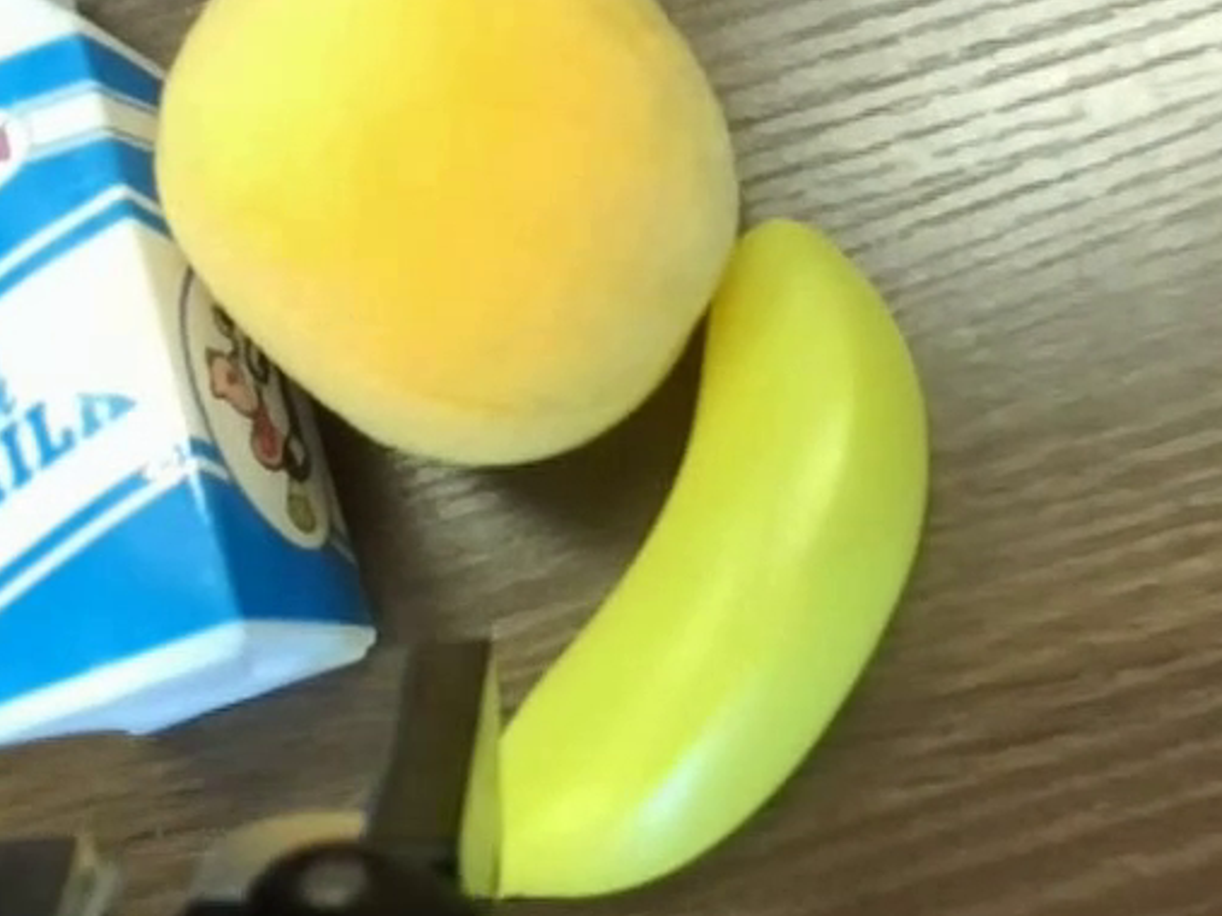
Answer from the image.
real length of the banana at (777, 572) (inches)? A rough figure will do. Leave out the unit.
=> 3
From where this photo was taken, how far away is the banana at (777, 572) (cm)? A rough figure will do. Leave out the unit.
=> 21
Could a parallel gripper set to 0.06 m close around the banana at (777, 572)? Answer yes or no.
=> yes
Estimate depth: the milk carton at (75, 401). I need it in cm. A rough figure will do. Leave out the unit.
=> 20
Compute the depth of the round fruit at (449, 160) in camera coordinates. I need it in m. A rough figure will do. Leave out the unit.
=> 0.18
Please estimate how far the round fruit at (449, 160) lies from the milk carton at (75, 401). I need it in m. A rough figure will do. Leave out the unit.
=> 0.06
